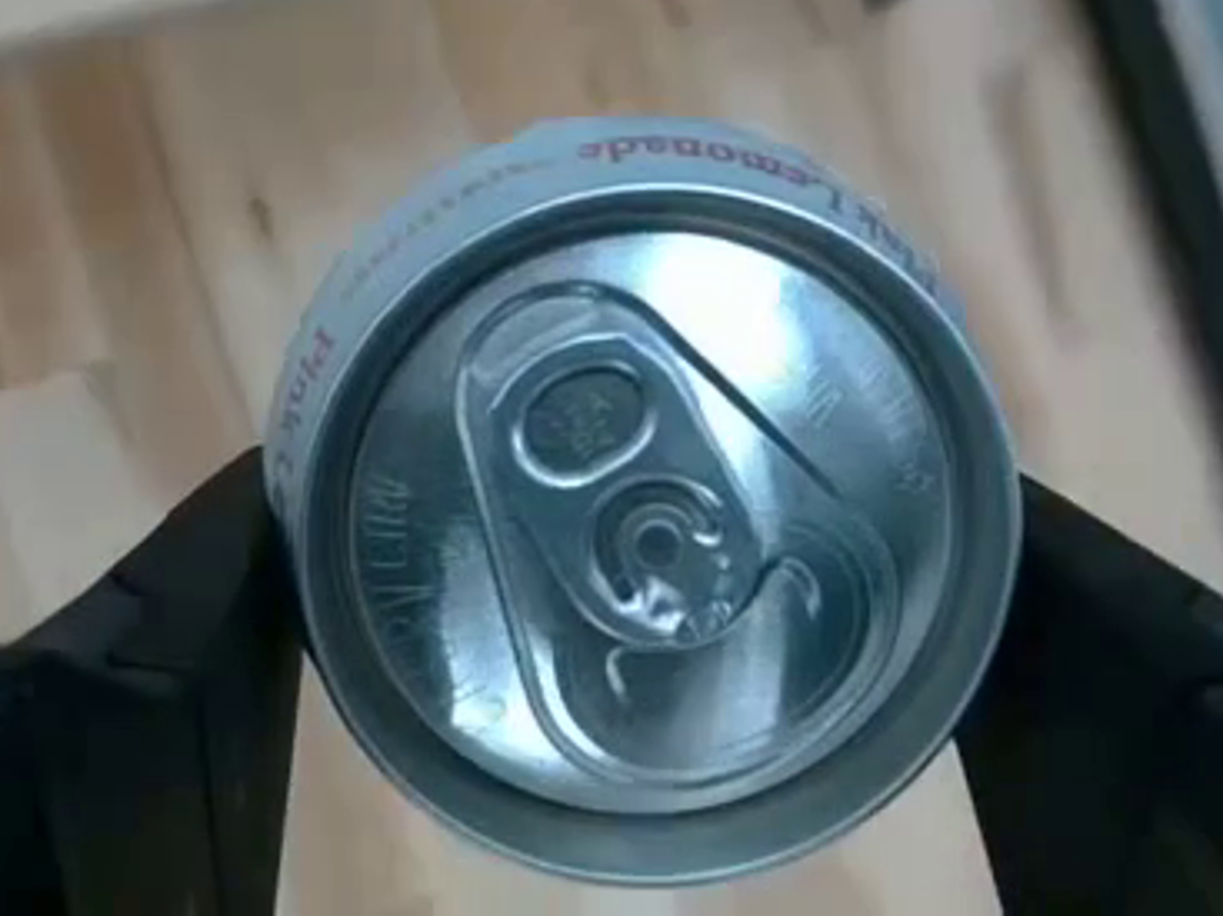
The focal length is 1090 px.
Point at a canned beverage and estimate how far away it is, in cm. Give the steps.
Location: (641, 467)
Endpoints: (315, 641), (971, 361)
Apparent size = √((971 − 315)² + (641 − 361)²) = 713 px
Actual size ≈ 5.7 cm
Distance from the camera = focal length × actual size ÷ apparent size = 1090 × 5.7 ÷ 713 = 8.7 cm
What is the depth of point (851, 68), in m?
0.373
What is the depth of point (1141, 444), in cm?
37.7
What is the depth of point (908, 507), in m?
0.085
